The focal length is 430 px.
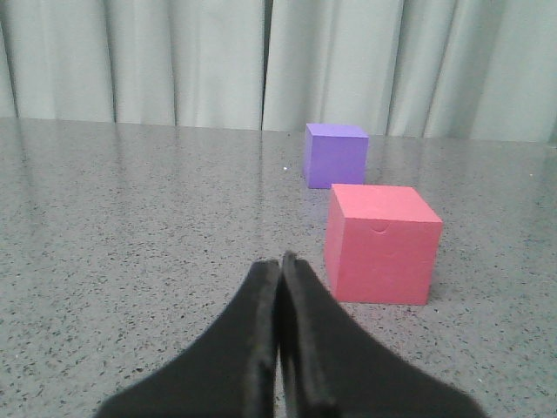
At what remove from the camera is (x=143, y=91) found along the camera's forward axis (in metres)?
0.687

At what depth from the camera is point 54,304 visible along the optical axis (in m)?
0.258

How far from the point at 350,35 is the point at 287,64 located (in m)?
0.107

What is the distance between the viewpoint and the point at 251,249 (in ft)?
1.094

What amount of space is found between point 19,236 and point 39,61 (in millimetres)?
446

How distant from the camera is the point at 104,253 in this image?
0.316 metres

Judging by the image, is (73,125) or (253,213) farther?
(73,125)

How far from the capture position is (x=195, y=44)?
2.207ft

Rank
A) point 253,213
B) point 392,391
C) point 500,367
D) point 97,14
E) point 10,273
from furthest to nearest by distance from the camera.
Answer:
1. point 97,14
2. point 253,213
3. point 10,273
4. point 500,367
5. point 392,391

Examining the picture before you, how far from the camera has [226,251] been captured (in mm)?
328

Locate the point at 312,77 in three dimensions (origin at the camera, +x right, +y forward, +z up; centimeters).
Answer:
(5.4, 70.5, 18.4)

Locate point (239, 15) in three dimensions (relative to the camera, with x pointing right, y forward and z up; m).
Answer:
(-0.060, 0.655, 0.266)

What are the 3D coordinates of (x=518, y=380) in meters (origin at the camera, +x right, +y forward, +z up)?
(0.122, 0.220, -0.097)

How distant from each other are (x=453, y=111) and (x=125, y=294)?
630 mm

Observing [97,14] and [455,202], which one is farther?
[97,14]

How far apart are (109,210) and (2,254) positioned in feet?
0.317

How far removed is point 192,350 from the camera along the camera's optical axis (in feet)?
0.241

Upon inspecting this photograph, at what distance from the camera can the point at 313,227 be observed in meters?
0.376

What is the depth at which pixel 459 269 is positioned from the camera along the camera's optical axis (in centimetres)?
32.2

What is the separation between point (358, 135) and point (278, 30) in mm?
290

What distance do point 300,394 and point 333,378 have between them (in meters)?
0.012

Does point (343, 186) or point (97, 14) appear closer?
point (343, 186)

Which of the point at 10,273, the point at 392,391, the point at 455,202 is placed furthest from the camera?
the point at 455,202
